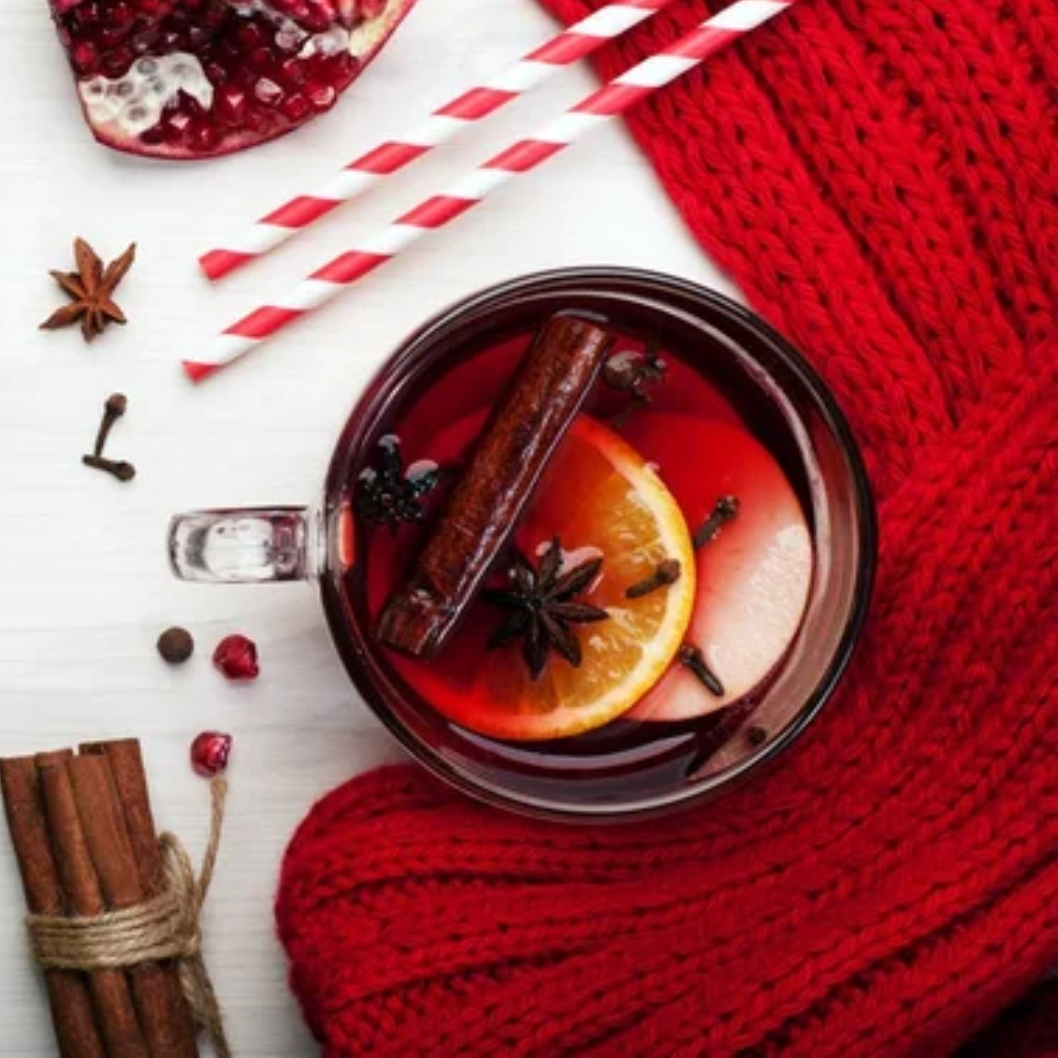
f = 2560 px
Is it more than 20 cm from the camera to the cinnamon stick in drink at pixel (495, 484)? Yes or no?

yes

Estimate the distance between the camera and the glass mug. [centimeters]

approximately 53.6 cm

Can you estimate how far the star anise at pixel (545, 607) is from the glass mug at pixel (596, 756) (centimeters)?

approximately 3.4 cm

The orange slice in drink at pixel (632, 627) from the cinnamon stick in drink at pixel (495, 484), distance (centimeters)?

approximately 4.2 cm

